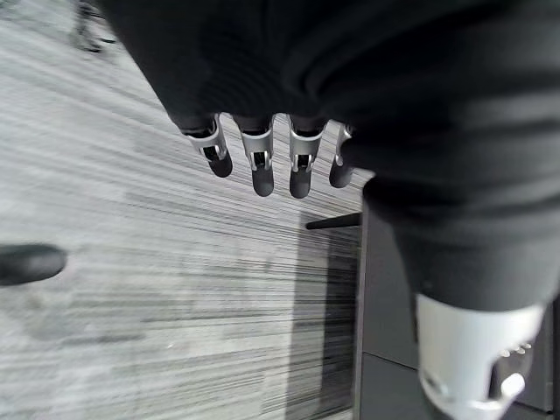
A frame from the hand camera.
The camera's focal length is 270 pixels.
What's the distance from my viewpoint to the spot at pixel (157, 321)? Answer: ~0.595 m
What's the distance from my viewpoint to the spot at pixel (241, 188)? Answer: ~0.745 m
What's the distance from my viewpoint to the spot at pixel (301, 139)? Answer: ~0.140 m
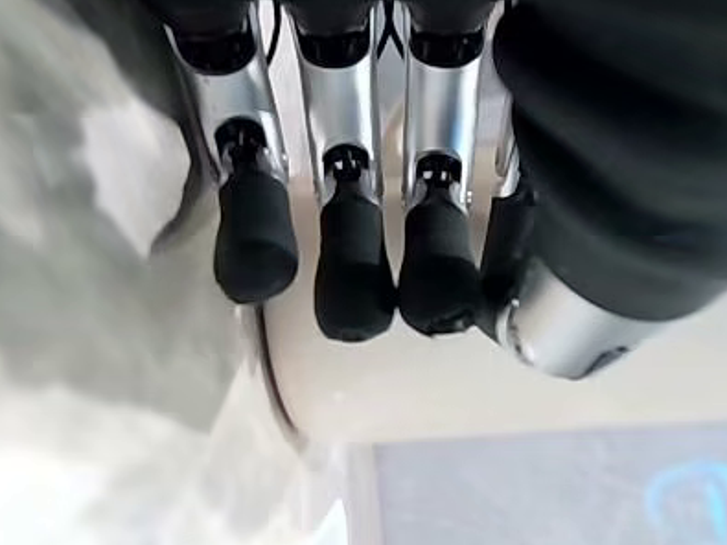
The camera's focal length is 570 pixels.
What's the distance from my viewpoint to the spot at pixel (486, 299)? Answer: ~0.127 m
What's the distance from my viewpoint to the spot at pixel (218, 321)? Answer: ~0.141 m
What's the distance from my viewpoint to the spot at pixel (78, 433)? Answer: ~0.094 m
